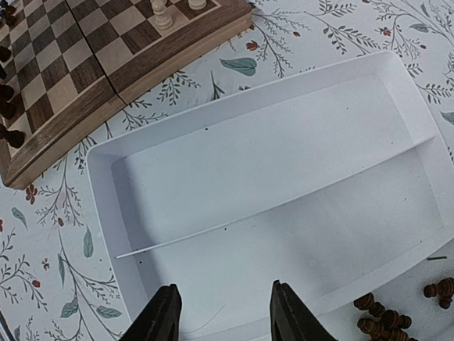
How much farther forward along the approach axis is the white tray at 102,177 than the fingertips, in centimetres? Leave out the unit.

10.6

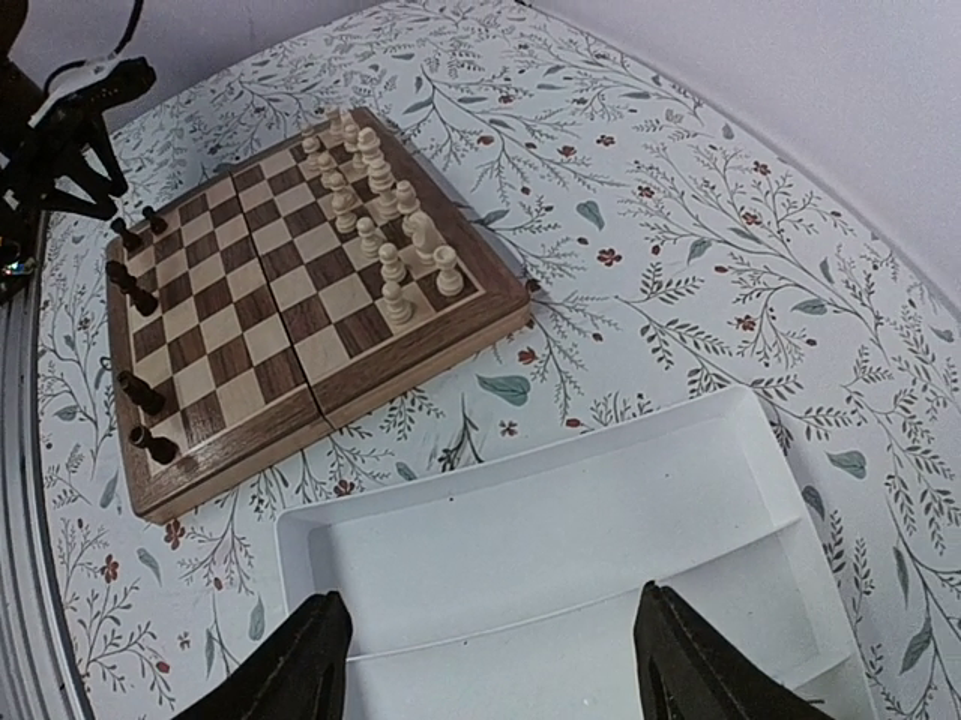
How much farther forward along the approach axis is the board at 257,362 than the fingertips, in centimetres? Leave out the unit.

21.0

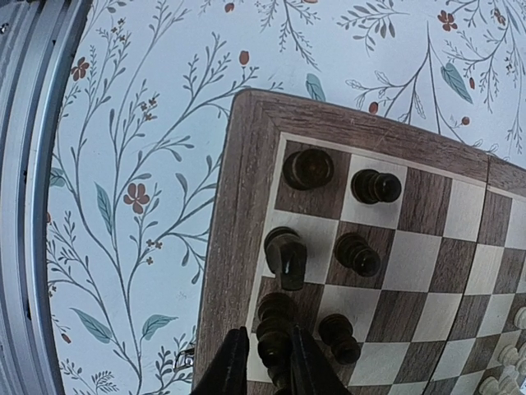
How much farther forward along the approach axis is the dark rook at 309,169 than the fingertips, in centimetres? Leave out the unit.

2.5

